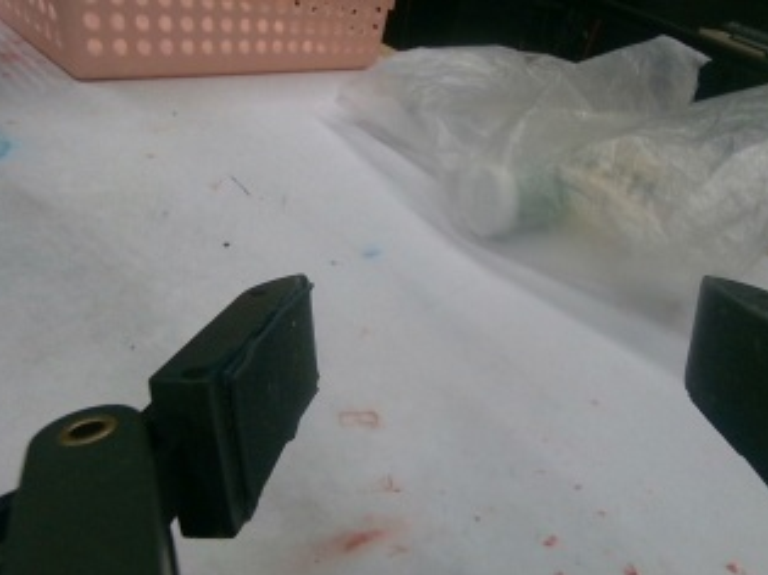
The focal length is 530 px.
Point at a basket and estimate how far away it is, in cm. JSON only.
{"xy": [110, 40], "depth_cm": 33.8}
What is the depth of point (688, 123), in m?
0.284
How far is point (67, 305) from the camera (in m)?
0.194
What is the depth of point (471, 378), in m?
0.218
